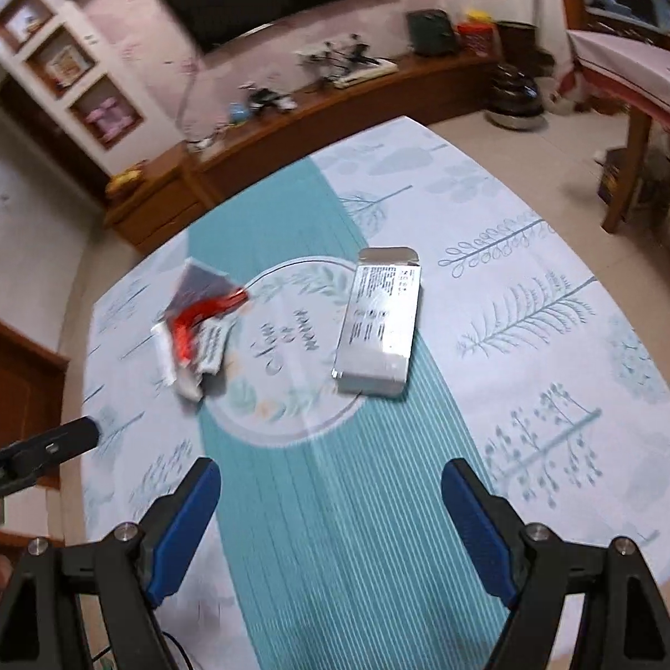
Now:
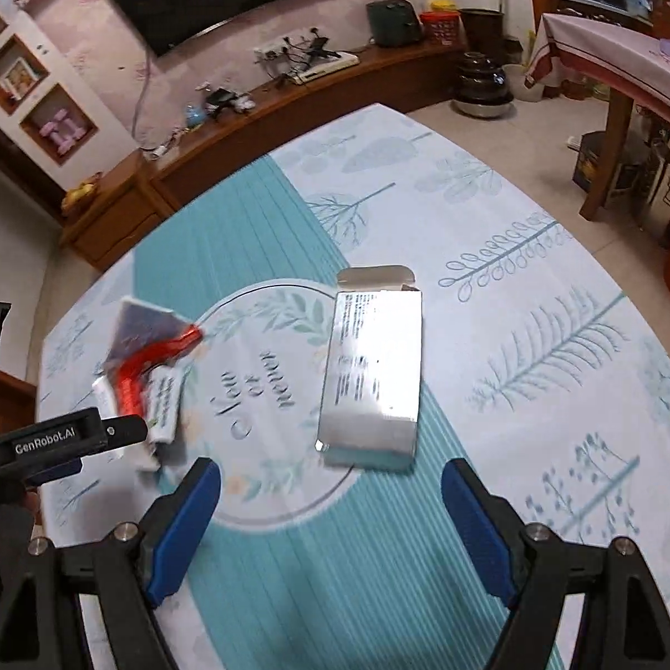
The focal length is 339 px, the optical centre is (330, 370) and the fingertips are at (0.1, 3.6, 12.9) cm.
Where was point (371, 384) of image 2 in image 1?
[377, 330]
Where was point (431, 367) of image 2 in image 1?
[426, 324]
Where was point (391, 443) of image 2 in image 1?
[389, 372]
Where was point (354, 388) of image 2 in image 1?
[364, 332]
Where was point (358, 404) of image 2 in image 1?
[366, 344]
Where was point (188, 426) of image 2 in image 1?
[230, 365]
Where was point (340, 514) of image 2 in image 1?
[346, 432]
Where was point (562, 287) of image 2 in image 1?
[540, 270]
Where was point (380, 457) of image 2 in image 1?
[380, 385]
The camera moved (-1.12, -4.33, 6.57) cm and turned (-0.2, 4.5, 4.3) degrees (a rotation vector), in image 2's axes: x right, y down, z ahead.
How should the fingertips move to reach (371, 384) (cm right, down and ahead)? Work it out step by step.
Same point in image 1: (377, 330)
Lens distortion: small
Corrected for the turn = (377, 330) rotated by (0.2, -4.5, -4.3) degrees = (347, 327)
Shift in y = 327 - 384 = -57 px
Pixels from centre = 327 - 370 = -43 px
Depth = (focal length · move down - pixels from centre · move ahead) / shift = (339 · (-4.33) - (-43) · 6.57) / (-57) = (-1467.87 - (-282.51)) / (-57) = -1185.36 / (-57) = 20.8 cm
Right of the camera = (x - centre x) · depth / focal length = (371 - 330) · 20.8 / 339 = 2.5 cm
Down from the camera = (y - centre y) · depth / focal length = (384 - 370) · 20.8 / 339 = 0.9 cm
Offset = (right, down, depth) - fingertips = (2.5, 0.9, 20.8) - (0.1, 3.6, 12.9) = (2.4, -2.7, 7.9) cm
Between the fingers? no
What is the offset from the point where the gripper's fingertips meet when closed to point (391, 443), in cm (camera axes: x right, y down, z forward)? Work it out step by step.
Same point in image 1: (389, 372)
Lens distortion: small
Corrected for the turn = (389, 372) rotated by (0.2, -4.5, -4.3) degrees = (362, 367)
Shift in y = 367 - 443 = -76 px
Pixels from centre = 367 - 370 = -3 px
Depth = (focal length · move down - pixels from centre · move ahead) / shift = (339 · (-4.33) - (-3) · 6.57) / (-76) = (-1467.87 - (-19.71)) / (-76) = -1448.16 / (-76) = 19.1 cm
Right of the camera = (x - centre x) · depth / focal length = (391 - 330) · 19.1 / 339 = 3.4 cm
Down from the camera = (y - centre y) · depth / focal length = (443 - 370) · 19.1 / 339 = 4.1 cm
Offset = (right, down, depth) - fingertips = (3.4, 4.1, 19.1) - (0.1, 3.6, 12.9) = (3.3, 0.5, 6.2) cm
Between the fingers? no
